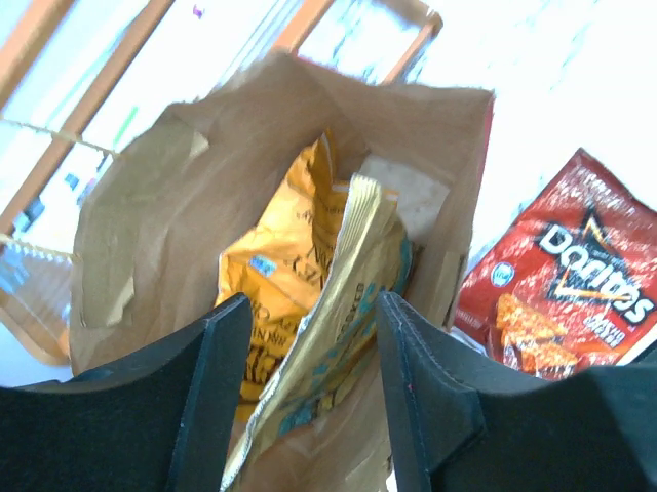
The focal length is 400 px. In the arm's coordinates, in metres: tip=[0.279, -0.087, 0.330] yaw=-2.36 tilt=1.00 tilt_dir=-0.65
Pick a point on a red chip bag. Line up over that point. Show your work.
Red chip bag: at (557, 301)
Spot straight below the gripper: (347, 299)
Error right in the image ≈ 0.178 m
Error up in the image ≈ -0.006 m
Image right, in the arm's axes = (cos(yaw), sin(yaw)) = (cos(-2.36), sin(-2.36)) = (-0.710, -0.704)
Image up, in the arm's axes = (-sin(yaw), cos(yaw)) = (0.704, -0.710)
Move = error right * image right + error up * image up = 0.178 * (-0.710, -0.704) + (-0.006) * (0.704, -0.710) = (-0.131, -0.121) m
New position = tip + move = (0.279, -0.087) + (-0.131, -0.121) = (0.148, -0.208) m
Length of the move = sqrt((-0.131)^2 + (-0.121)^2) = 0.178 m
Already lined up (within 0.02 m)? 0.178 >= 0.02, so no
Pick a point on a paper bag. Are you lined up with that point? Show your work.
Paper bag: at (277, 107)
Spot straight below the gripper: (347, 299)
Error right in the image ≈ -0.049 m
Error up in the image ≈ 0.124 m
Image right, in the arm's axes = (cos(yaw), sin(yaw)) = (cos(-2.36), sin(-2.36)) = (-0.710, -0.704)
Image up, in the arm's axes = (-sin(yaw), cos(yaw)) = (0.704, -0.710)
Move = error right * image right + error up * image up = -0.049 * (-0.710, -0.704) + 0.124 * (0.704, -0.710) = (0.122, -0.054) m
New position = tip + move = (0.279, -0.087) + (0.122, -0.054) = (0.401, -0.141) m
Length of the move = sqrt(0.122^2 + (-0.054)^2) = 0.133 m
Lined up (within 0.02 m)? 0.133 >= 0.02, so no
